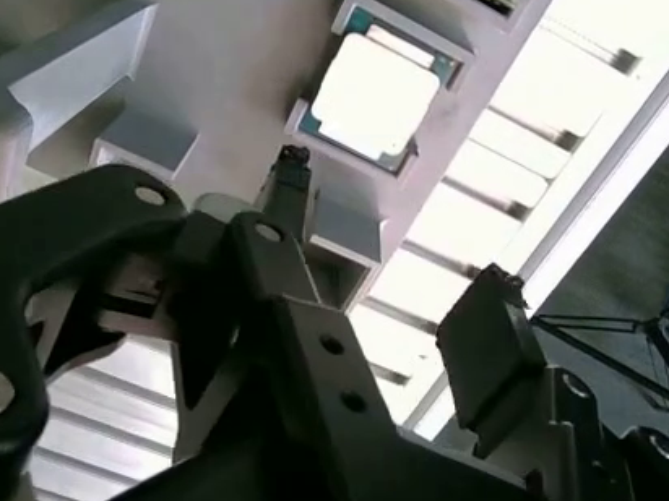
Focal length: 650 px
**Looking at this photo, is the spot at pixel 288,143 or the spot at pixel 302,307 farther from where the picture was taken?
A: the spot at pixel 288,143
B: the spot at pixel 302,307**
A

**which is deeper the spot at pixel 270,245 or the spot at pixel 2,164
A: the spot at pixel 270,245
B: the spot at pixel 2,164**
B

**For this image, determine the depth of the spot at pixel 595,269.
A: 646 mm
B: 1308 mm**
B

